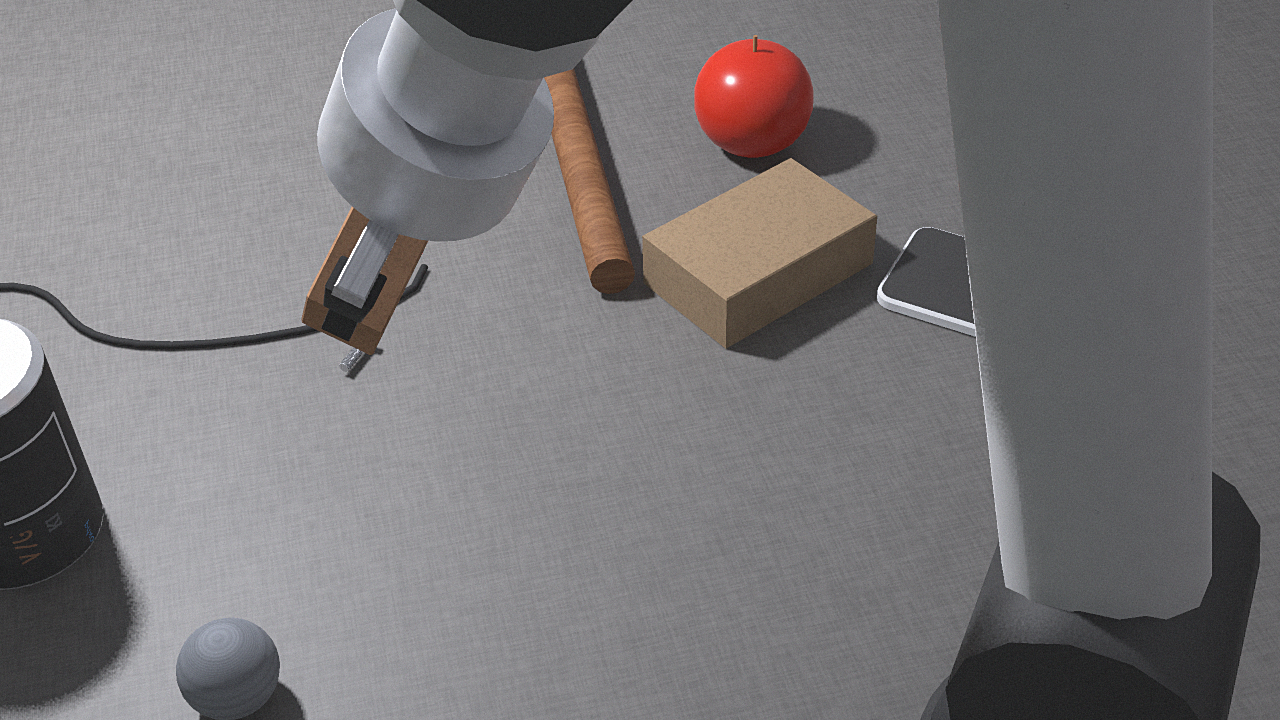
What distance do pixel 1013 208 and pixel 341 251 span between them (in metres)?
0.25

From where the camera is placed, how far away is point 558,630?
2.348 ft

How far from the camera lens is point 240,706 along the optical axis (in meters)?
0.66

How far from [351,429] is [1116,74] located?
0.51 meters

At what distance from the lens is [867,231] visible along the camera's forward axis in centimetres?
87.2

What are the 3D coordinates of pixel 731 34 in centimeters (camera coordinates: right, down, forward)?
(6.1, -21.8, 106.9)

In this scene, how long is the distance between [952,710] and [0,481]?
0.41 m

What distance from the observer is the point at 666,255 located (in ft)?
2.79

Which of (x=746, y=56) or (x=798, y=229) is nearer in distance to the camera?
(x=798, y=229)

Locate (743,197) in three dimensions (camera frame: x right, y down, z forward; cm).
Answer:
(5.7, -9.0, 88.3)

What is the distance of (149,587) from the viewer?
2.426ft

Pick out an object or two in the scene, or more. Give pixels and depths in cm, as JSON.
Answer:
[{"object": "ball", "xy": [227, 668], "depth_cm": 65.9}]

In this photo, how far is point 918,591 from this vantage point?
2.383 ft

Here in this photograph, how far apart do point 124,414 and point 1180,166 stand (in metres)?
0.58

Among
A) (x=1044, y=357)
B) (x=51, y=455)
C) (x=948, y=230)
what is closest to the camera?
(x=1044, y=357)

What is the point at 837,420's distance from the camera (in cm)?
80.6

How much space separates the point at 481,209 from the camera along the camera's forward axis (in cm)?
52.4

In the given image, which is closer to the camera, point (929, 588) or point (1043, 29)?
point (1043, 29)
